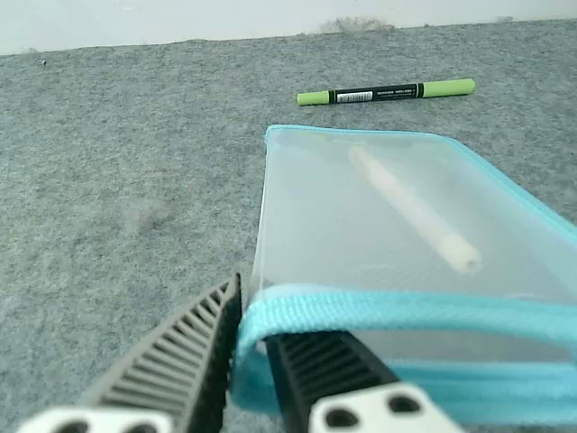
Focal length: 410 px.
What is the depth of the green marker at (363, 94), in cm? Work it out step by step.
True span ≈ 14.2 cm
Edge pixels: (296, 100), (475, 86)
Span in the image = √((475 − 296)² + (100 − 86)²) = 180 px
Depth = focal length × true span / span in the image = 410 × 14.2 / 180 = 32.3 cm
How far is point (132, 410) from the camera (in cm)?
7.5
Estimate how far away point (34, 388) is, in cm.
19.1
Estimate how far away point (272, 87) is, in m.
0.349
